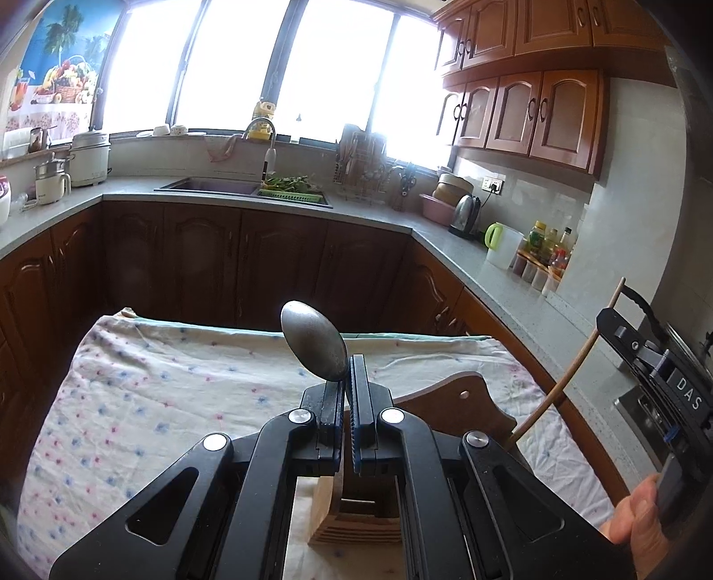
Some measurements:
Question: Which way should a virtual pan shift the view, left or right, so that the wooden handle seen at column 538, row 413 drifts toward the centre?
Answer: right

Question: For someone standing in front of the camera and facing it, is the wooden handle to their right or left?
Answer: left

